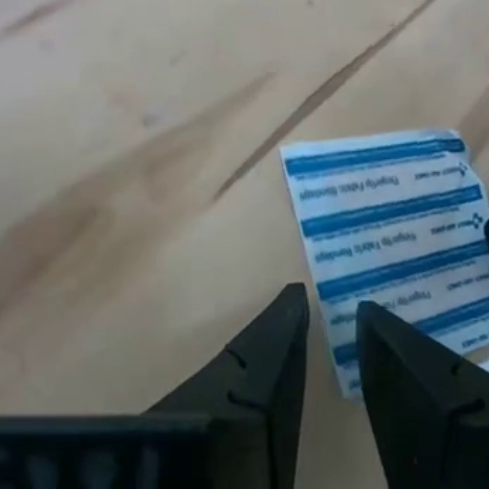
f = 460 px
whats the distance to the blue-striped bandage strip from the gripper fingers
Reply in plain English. Right now, the blue-striped bandage strip is 2.9 centimetres from the gripper tips.
